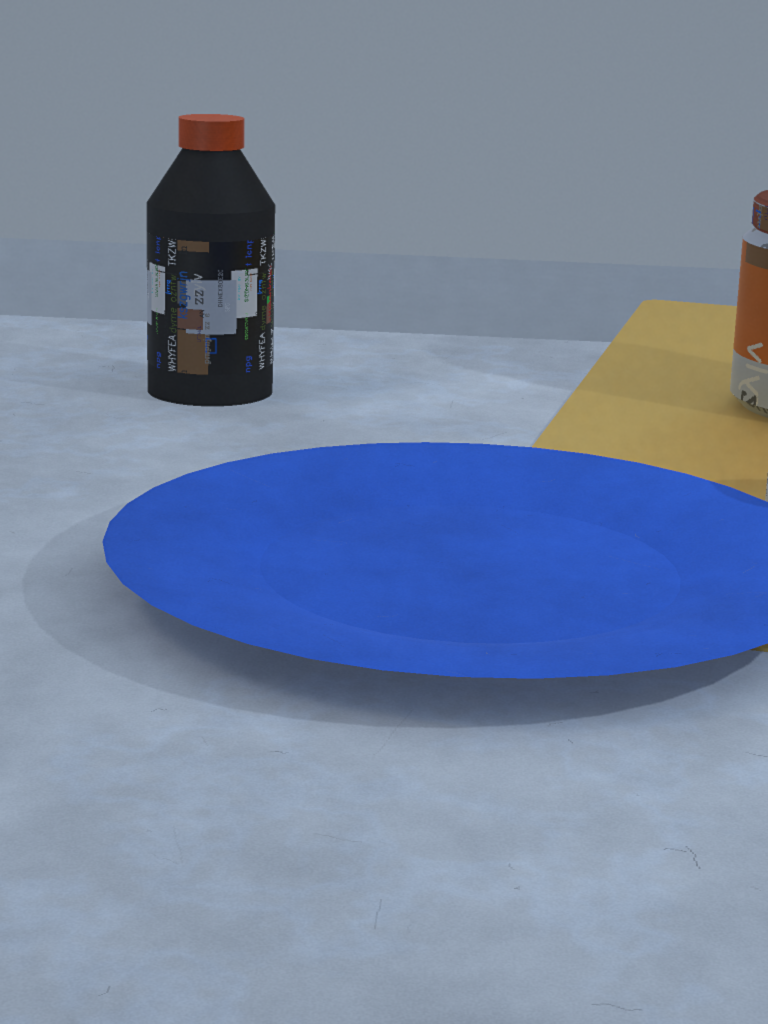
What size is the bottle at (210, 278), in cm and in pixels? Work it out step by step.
Real size ≈ 13.2 cm
Edges: (210, 114), (210, 406)
Size in the image = 406 - 114 = 292 px
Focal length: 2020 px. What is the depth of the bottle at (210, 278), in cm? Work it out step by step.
Depth = focal length × real size / size in the image = 2020 × 13.2 / 292 = 91.3 cm
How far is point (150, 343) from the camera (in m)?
0.935
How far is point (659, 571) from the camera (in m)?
0.707
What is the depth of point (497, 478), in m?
0.790
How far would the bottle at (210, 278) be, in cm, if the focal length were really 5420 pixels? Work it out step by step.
Depth = focal length × real size / size in the image = 5420 × 13.2 / 292 = 245.0 cm
